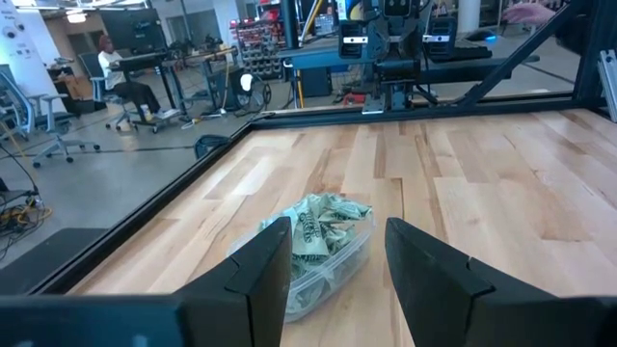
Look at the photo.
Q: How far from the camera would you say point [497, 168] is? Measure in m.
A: Approximately 0.338m
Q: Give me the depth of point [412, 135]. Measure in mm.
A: Approximately 435mm
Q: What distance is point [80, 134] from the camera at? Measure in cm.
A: Approximately 340.5cm
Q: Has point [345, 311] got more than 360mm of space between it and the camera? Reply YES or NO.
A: NO
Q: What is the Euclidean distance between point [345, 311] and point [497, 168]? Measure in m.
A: Approximately 0.237m
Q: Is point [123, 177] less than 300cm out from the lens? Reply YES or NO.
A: YES
